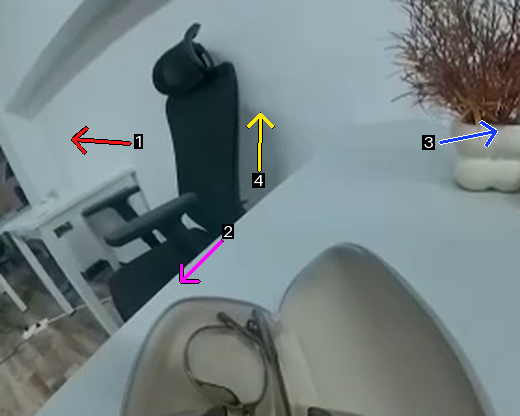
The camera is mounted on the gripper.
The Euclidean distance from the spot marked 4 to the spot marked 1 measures 129.8 cm.
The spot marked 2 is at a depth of 28.5 cm.
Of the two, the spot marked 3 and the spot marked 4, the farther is the spot marked 4.
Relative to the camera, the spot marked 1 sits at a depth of 161.0 cm.
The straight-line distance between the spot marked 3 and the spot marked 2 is 38.0 cm.
